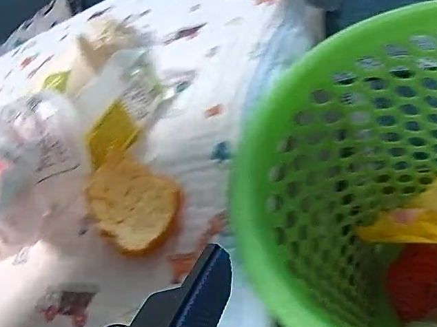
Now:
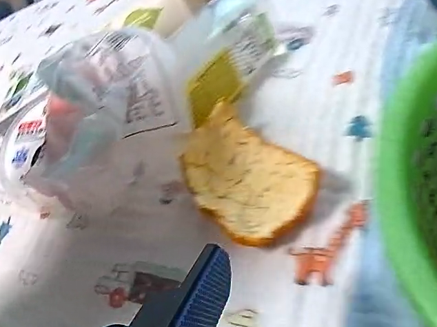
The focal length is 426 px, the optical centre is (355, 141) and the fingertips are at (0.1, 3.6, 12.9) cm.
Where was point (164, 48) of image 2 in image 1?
[68, 106]
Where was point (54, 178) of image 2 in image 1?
out of view
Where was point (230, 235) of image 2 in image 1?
[122, 250]
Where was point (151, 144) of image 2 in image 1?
[60, 186]
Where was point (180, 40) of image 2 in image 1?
[83, 97]
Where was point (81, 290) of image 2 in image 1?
[26, 312]
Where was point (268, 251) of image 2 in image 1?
[155, 260]
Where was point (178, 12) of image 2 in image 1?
[83, 72]
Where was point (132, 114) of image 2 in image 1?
[43, 163]
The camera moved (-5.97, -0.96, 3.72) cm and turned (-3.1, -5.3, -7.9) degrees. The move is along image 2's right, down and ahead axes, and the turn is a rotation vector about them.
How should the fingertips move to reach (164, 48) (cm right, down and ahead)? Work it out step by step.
In image 1: (68, 106)
Lens distortion: too large to triangulate
Depth by eye: about 21.8 cm
Right of the camera: about -10.8 cm
Down from the camera: about -5.2 cm
From the fingertips = (right, down, depth) - fingertips = (-10.8, -5.2, 21.8) - (0.1, 3.6, 12.9) = (-10.9, -8.8, 8.9) cm
Would closing now pinch that exact spot? no
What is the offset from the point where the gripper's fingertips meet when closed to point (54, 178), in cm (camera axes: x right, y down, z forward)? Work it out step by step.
In image 1: out of view, so can't triangulate
Depth by eye: about 15.9 cm
Right of the camera: about -13.9 cm
Down from the camera: about 1.7 cm
From the fingertips = (right, down, depth) - fingertips = (-13.9, 1.7, 15.9) - (0.1, 3.6, 12.9) = (-14.0, -1.9, 3.0) cm
Would closing now pinch that exact spot? no
